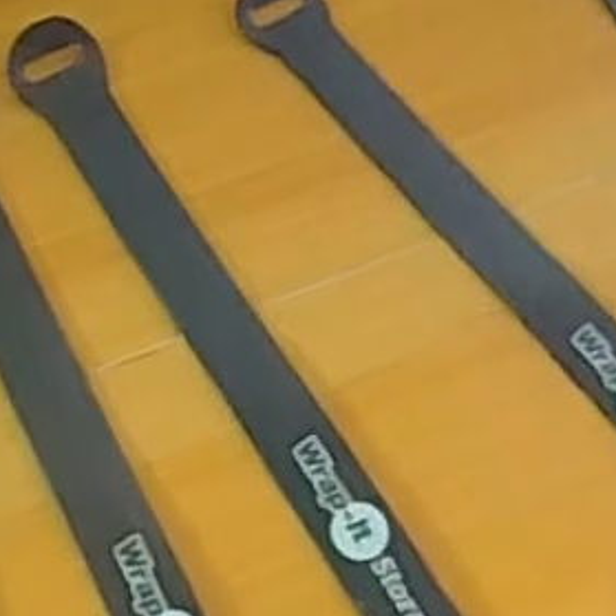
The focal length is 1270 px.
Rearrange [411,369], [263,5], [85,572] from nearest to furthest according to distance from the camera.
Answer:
1. [85,572]
2. [411,369]
3. [263,5]

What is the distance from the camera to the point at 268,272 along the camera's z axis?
0.328m

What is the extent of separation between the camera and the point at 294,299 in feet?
1.068

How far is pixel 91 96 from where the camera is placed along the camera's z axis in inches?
13.29

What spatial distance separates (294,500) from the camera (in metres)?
0.304

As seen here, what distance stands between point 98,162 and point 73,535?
0.099 metres

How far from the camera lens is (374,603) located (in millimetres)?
296

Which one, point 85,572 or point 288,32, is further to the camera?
point 288,32

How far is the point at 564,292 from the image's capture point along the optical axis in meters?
0.337

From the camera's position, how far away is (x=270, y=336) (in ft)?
1.050

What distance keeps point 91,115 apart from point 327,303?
0.081 meters

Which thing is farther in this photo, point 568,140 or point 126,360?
point 568,140

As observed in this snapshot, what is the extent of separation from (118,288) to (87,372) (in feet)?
0.078

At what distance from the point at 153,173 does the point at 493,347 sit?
0.320ft

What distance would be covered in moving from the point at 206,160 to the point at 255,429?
75mm

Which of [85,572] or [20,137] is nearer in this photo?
[85,572]

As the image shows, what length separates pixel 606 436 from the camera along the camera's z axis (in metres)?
0.323

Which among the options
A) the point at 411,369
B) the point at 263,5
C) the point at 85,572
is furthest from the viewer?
the point at 263,5

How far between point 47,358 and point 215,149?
7.4 centimetres

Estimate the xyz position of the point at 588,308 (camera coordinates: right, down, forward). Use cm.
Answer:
(7.1, -0.1, 33.6)

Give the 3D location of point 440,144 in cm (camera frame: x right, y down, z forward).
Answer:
(3.6, -4.5, 35.1)

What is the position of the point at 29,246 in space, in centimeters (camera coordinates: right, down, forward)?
(-7.1, -1.6, 32.1)

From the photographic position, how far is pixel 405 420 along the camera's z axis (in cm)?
31.7
